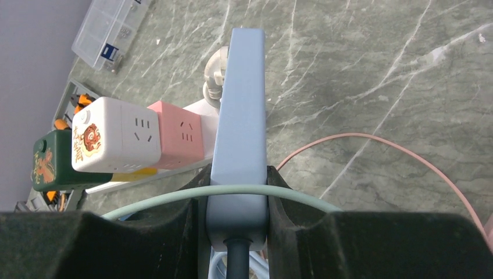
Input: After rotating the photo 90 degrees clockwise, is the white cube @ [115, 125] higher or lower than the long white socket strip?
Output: Higher.
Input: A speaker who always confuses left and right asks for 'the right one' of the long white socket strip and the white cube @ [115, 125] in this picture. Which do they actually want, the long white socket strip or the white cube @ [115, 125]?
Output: The white cube.
